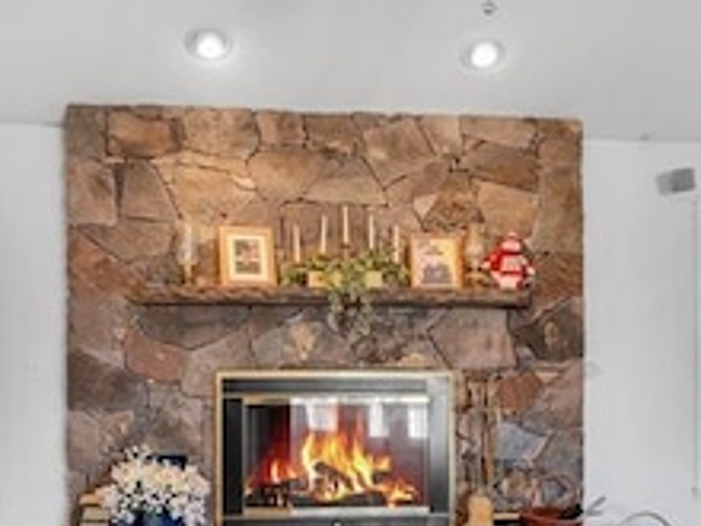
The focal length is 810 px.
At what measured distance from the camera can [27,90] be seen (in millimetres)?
3916

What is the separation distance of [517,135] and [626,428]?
1658 mm

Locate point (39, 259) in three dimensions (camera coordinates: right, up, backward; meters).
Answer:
(-1.58, 0.00, -4.03)

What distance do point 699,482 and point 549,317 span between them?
123 cm

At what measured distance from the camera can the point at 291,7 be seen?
360 centimetres

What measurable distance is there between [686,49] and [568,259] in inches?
43.2

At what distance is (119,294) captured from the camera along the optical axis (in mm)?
3951

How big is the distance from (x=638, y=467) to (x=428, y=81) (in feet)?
7.55

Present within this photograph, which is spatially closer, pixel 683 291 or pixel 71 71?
pixel 71 71

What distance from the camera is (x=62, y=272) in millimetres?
4025

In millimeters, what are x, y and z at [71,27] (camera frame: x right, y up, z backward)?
(-1208, 988, -3575)

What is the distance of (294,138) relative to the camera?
13.9ft

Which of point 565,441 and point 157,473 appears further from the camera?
point 565,441

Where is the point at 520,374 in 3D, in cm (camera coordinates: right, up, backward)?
(87, -60, -421)

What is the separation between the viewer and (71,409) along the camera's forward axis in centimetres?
385

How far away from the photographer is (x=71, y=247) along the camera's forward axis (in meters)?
3.97

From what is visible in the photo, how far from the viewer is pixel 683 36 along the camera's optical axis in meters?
3.89

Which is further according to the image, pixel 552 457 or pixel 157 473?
pixel 552 457

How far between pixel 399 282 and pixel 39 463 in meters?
2.02

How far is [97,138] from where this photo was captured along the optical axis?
4.05 meters

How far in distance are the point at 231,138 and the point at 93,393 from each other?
1.45m
